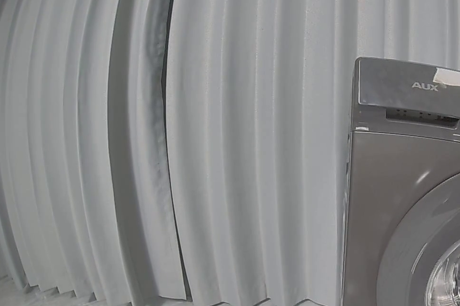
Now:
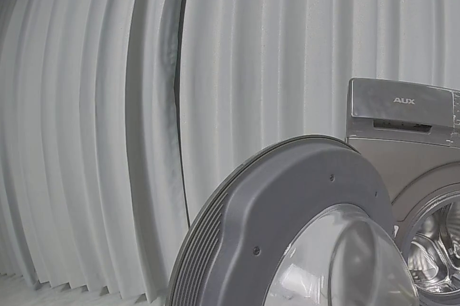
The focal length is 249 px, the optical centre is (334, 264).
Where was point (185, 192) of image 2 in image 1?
[172, 194]
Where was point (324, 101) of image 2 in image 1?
[325, 94]
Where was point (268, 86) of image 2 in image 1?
[263, 77]
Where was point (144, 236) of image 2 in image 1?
[129, 242]
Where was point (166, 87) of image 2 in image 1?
[153, 80]
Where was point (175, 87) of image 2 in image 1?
[162, 80]
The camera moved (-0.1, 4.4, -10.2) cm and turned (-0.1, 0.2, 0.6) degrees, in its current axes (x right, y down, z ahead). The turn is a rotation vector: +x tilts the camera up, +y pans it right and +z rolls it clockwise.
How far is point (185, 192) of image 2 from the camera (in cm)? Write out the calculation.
Match in image 1: (172, 194)
Lens distortion: too large to triangulate
Depth ≈ 97.1 cm
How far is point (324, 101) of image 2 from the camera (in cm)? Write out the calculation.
Match in image 1: (325, 94)
Lens distortion: too large to triangulate
Depth ≈ 87.7 cm
